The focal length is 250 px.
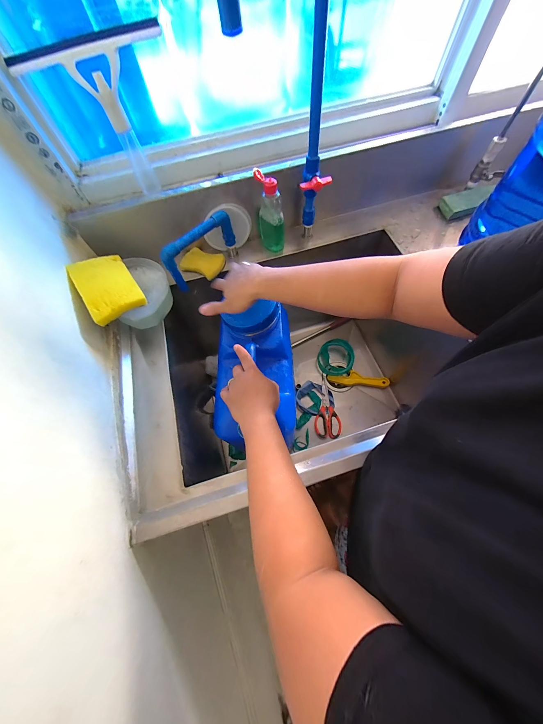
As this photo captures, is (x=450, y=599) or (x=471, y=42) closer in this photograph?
(x=450, y=599)

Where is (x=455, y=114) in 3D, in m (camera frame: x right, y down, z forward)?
(0.429, -0.579, 0.582)

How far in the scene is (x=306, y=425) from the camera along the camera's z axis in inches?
31.98

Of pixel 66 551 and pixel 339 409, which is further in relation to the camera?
pixel 339 409

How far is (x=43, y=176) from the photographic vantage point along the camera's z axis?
1.623 feet

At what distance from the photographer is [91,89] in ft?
1.378

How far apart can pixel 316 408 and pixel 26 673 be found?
740 millimetres

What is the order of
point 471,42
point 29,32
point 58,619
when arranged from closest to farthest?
point 58,619, point 29,32, point 471,42

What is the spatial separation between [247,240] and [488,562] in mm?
707

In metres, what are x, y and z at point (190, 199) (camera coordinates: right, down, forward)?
(-0.175, -0.352, 0.538)

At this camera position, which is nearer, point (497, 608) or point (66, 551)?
point (497, 608)

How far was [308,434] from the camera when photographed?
0.795 m

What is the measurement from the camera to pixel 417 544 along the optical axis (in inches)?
6.40

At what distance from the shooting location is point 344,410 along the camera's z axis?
83.1 centimetres

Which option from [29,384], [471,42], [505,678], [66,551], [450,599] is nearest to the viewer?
[505,678]

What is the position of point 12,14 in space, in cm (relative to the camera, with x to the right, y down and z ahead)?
(-46.4, -62.1, 44.6)

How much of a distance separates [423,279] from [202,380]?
0.753 meters

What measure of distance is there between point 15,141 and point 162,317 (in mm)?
379

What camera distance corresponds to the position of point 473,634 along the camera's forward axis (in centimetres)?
11.7

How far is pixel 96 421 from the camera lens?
406 millimetres

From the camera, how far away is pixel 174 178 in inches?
22.55

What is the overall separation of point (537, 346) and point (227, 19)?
371mm

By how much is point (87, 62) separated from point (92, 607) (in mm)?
772
